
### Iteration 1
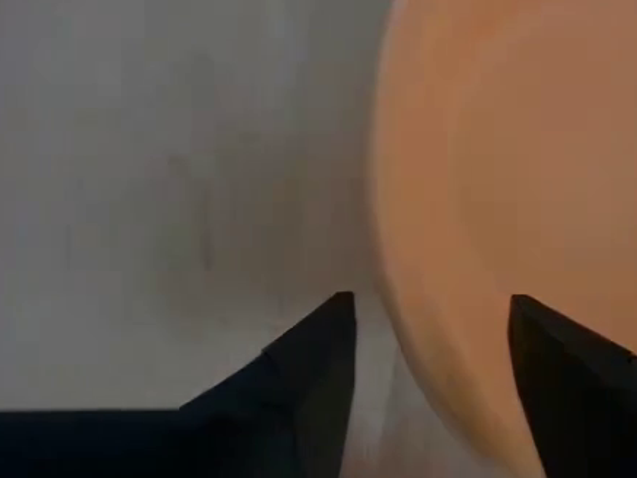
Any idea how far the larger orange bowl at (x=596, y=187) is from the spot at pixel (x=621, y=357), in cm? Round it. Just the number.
9
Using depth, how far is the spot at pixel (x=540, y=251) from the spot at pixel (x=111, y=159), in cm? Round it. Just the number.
13
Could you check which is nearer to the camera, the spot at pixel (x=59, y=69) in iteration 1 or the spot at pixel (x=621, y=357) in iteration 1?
spot at pixel (x=621, y=357) in iteration 1
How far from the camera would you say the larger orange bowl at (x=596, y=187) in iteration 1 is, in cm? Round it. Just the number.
14

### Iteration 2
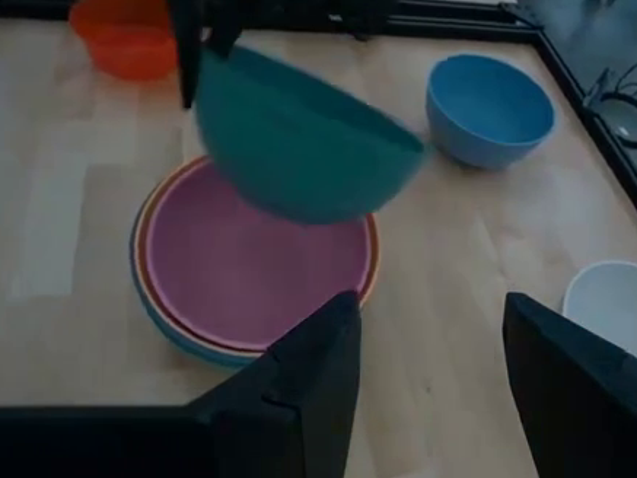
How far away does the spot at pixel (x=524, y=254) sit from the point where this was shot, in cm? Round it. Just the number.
47
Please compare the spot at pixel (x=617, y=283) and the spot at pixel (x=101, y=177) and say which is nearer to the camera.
spot at pixel (x=617, y=283)
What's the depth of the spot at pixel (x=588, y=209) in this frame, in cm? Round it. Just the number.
52

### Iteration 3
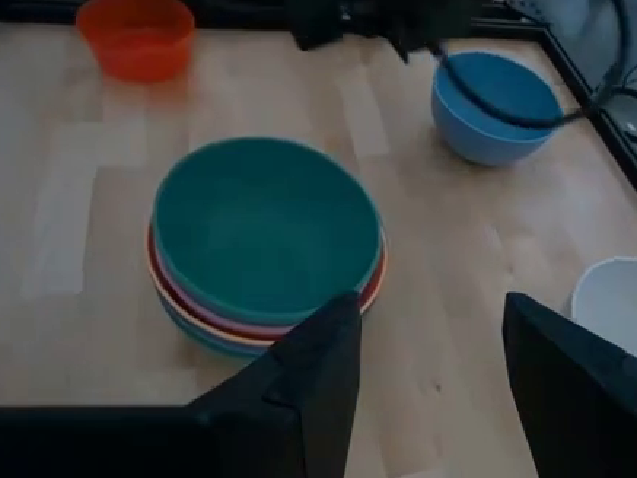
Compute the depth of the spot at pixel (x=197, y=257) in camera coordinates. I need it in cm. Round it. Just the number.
35
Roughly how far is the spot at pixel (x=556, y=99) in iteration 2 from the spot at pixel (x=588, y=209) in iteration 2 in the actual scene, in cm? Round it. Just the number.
20

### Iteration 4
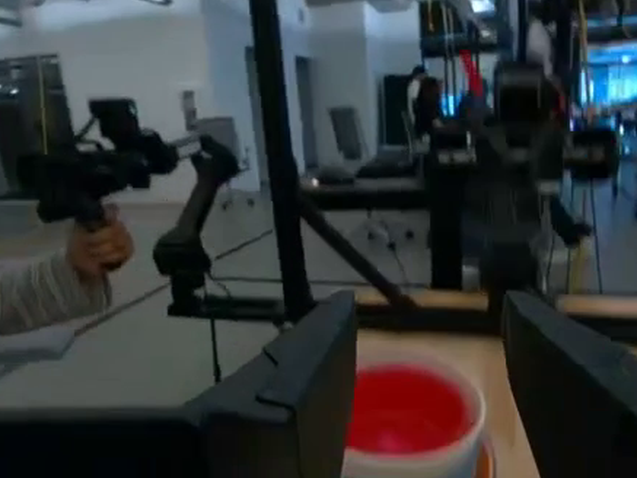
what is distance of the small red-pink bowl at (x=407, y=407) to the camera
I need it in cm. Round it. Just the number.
41
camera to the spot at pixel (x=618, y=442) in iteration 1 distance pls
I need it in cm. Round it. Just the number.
6
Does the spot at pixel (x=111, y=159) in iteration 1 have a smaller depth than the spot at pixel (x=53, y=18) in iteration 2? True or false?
true
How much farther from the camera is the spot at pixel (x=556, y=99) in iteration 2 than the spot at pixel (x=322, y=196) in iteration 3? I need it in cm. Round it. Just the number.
26
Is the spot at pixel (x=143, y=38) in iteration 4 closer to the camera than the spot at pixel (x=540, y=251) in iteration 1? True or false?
false
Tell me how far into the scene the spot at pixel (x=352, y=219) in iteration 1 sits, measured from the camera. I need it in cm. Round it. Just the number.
14
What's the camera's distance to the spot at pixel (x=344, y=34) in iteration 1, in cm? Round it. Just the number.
14
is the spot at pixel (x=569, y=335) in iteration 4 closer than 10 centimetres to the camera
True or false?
true
